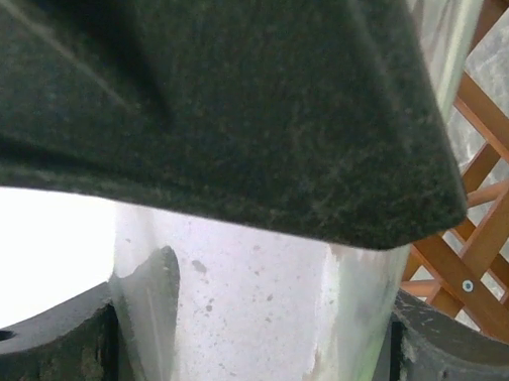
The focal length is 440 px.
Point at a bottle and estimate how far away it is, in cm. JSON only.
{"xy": [257, 329], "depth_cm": 8.5}
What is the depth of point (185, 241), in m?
0.076
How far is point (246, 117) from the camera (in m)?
0.047
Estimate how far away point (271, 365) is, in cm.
8.9
